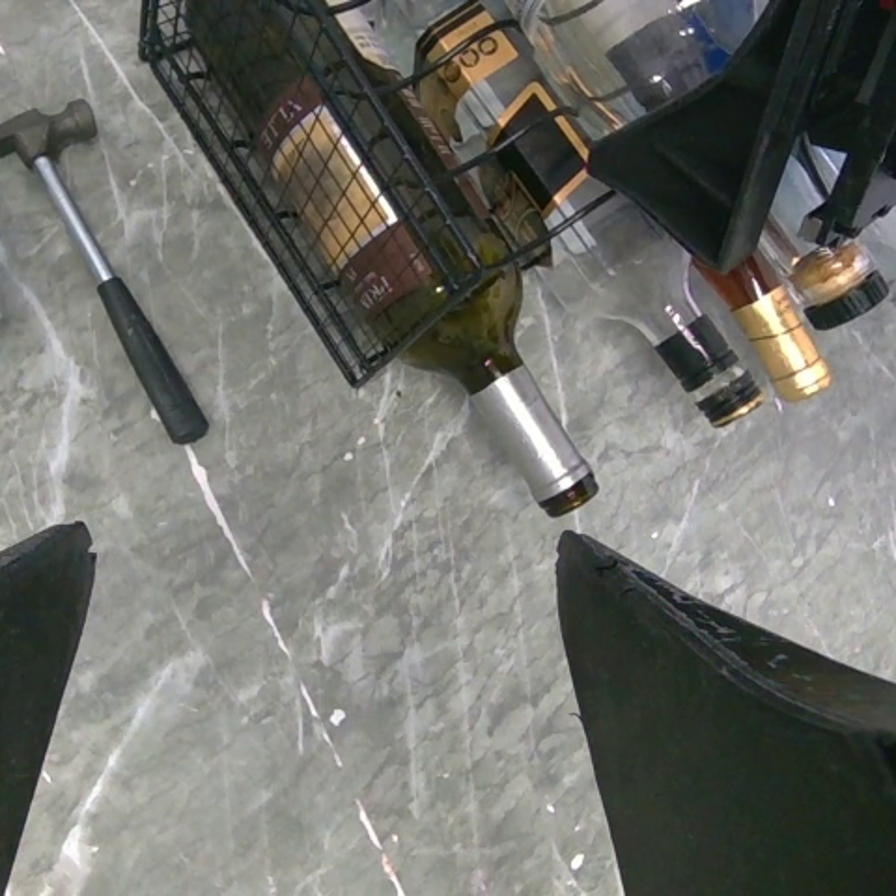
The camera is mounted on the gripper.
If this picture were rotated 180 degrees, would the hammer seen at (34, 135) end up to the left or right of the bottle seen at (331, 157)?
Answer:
right
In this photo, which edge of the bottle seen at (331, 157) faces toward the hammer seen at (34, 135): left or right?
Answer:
left
